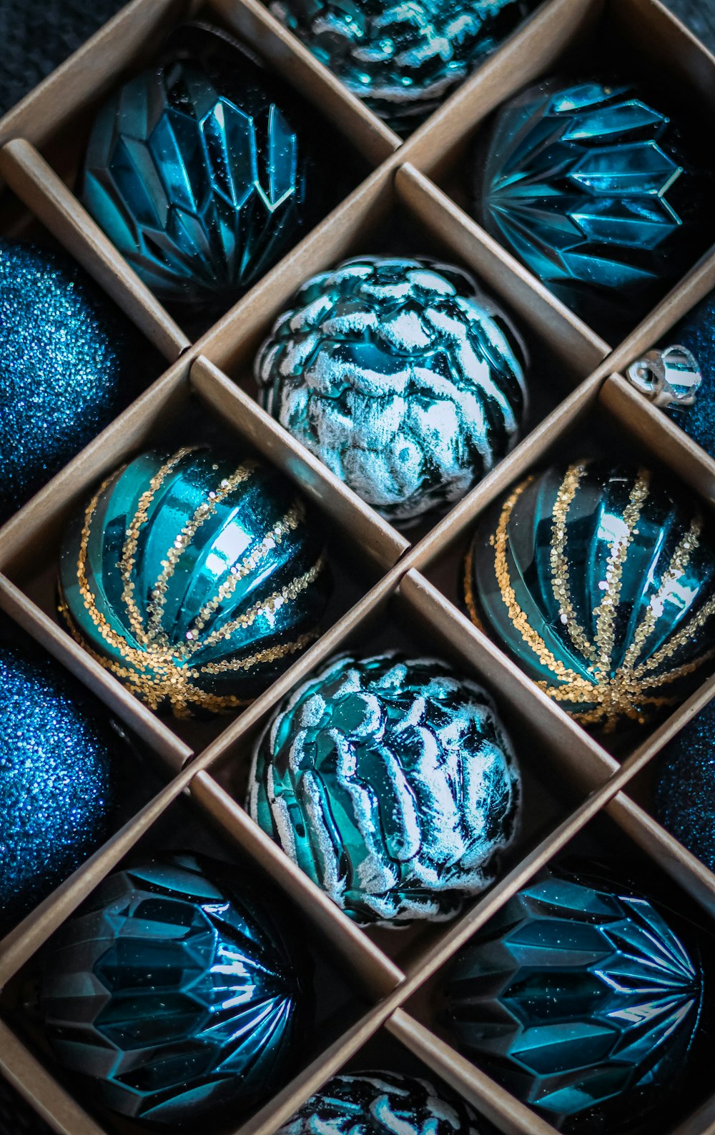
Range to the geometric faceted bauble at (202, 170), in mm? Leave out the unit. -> 353
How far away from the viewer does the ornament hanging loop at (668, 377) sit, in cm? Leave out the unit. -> 34.7
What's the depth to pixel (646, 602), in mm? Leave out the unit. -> 341
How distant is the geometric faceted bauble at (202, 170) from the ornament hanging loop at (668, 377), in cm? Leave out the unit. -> 11.3
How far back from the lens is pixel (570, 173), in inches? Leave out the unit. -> 13.9
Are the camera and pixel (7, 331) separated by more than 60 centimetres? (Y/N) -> N.
